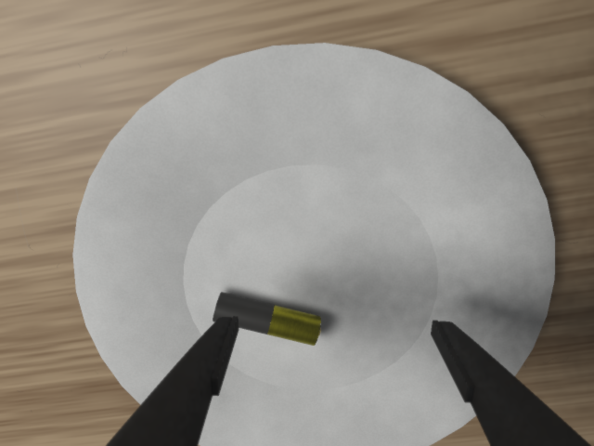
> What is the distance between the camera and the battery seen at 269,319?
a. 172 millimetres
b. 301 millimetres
a.
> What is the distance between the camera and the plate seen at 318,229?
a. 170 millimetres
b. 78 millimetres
a.
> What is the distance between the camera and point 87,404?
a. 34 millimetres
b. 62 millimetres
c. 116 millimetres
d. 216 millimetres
d.
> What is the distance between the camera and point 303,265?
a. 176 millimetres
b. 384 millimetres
a.
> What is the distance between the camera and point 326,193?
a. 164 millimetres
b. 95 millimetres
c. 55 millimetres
a.
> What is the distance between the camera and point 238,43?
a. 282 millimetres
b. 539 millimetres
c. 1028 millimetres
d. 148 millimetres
d.
